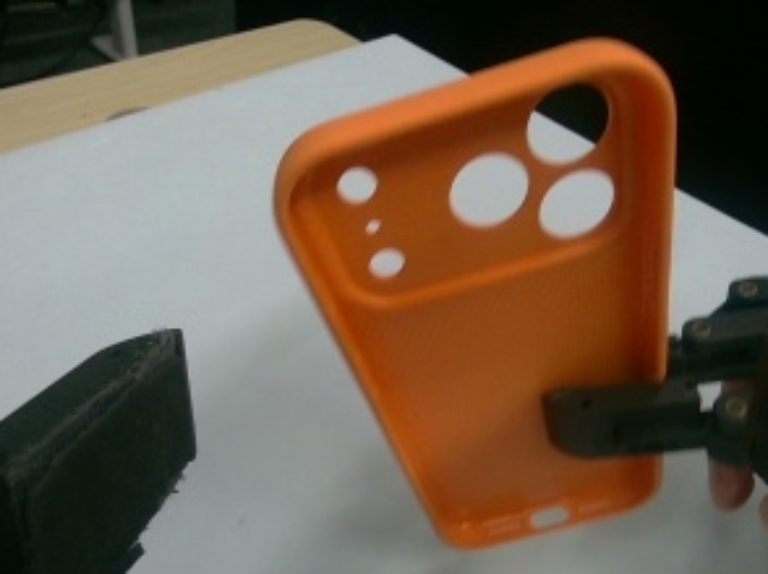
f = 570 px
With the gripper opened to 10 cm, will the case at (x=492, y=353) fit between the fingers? yep
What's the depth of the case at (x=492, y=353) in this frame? 14.0 cm
